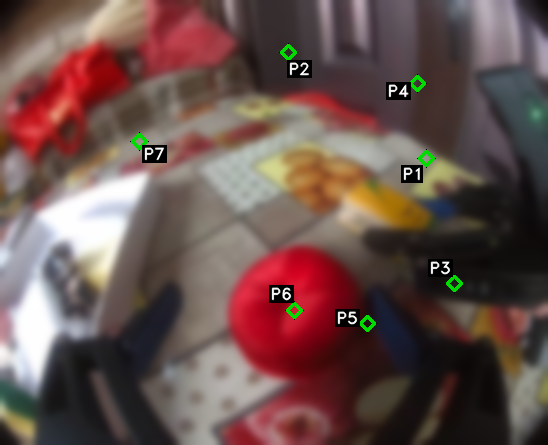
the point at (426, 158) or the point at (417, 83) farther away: the point at (417, 83)
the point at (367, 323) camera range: 11.8 cm
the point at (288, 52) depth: 60.8 cm
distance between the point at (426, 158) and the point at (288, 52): 64.6 cm
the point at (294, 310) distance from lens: 8.6 cm
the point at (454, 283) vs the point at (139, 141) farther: the point at (139, 141)
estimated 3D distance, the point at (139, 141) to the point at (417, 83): 59.7 cm
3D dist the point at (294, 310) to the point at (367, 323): 6.4 cm
